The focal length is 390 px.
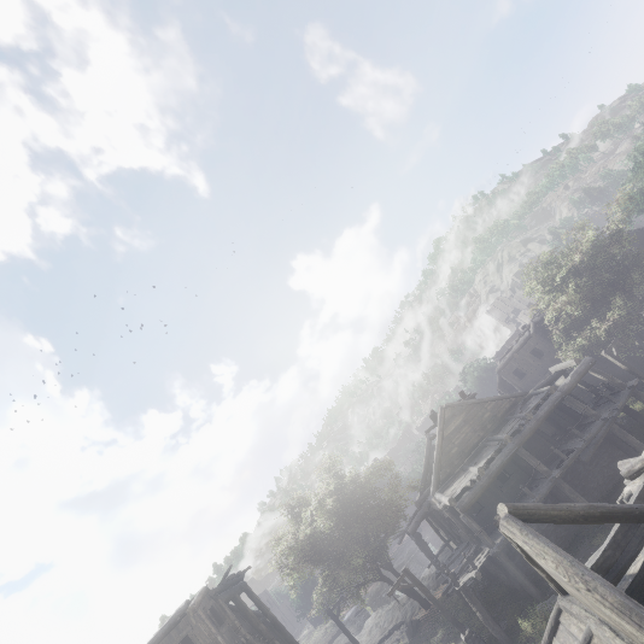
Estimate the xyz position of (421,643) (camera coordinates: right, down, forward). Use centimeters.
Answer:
(631, 2028, 2406)

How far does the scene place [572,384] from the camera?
21.2 meters

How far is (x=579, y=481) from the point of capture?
68.2 feet

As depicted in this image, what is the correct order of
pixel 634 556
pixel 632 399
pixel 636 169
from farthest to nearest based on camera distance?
pixel 636 169, pixel 632 399, pixel 634 556

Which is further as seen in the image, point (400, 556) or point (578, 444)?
point (400, 556)

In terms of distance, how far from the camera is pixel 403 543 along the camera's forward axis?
66530 mm

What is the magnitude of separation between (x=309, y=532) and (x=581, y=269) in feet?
92.6

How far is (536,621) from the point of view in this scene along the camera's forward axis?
15969mm

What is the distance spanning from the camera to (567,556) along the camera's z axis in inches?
287

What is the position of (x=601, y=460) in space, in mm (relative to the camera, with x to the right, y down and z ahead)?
(15456, 7667, 21079)

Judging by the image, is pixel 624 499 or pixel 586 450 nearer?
pixel 624 499

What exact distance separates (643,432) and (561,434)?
4.20 m

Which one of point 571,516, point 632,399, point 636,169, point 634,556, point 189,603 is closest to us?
point 571,516

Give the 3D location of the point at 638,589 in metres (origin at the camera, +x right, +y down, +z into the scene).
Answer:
(7.57, 6.39, 9.07)

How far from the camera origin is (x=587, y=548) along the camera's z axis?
17.9 m

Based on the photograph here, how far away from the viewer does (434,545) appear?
5543cm

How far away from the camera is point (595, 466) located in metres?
21.0

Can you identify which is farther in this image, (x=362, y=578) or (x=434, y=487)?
(x=362, y=578)

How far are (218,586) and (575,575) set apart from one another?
19.9 meters

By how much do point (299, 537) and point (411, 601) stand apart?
45.0 ft

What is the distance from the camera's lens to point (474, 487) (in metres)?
19.6

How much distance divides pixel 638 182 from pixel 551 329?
1702cm

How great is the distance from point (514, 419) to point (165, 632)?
68.2 ft
